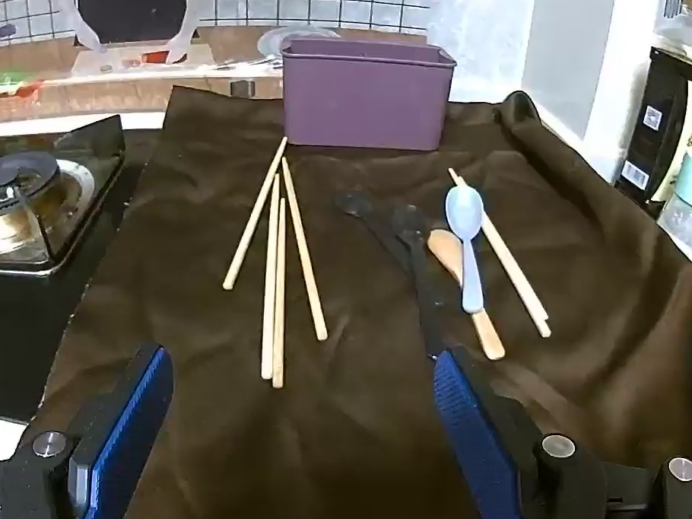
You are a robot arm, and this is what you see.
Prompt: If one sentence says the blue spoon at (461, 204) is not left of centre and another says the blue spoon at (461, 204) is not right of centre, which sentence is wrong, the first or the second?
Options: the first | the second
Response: the second

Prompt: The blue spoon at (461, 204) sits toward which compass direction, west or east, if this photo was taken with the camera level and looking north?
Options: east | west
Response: east

